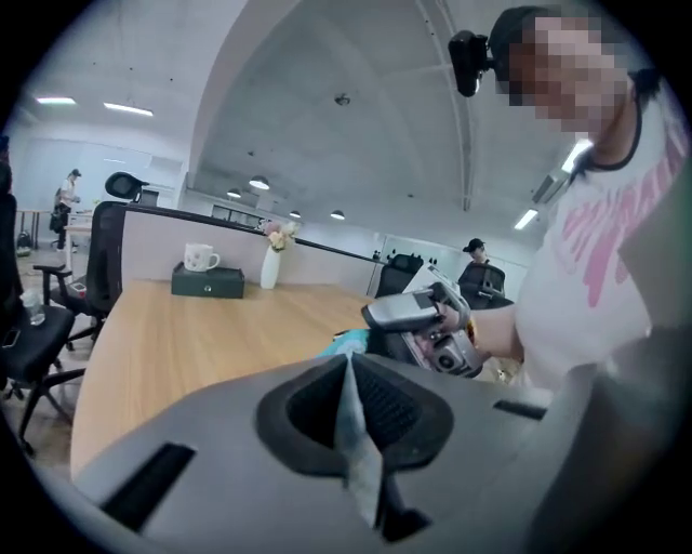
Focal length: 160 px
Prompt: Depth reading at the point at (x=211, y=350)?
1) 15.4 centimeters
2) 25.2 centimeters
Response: 2

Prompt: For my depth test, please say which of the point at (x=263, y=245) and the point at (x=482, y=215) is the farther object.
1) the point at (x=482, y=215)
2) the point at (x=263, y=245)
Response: 1

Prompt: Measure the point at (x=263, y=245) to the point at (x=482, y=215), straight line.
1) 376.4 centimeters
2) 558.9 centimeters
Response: 2

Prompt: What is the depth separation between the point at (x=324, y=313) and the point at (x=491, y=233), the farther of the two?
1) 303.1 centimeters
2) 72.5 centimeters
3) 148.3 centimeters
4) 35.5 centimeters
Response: 1

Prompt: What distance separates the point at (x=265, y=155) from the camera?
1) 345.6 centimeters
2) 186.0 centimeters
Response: 1

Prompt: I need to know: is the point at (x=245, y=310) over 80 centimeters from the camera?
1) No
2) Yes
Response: 1

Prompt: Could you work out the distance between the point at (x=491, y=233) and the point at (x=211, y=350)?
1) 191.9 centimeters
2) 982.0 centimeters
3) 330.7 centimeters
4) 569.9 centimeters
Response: 4

